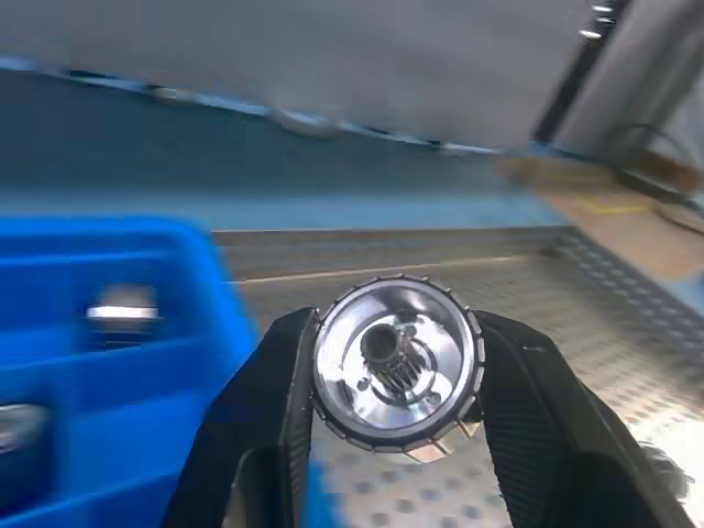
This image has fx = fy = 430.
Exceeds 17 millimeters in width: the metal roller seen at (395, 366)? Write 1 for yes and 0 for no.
1
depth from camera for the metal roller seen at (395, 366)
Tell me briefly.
The range from the camera to the metal roller seen at (395, 366) is 9.2 centimeters.
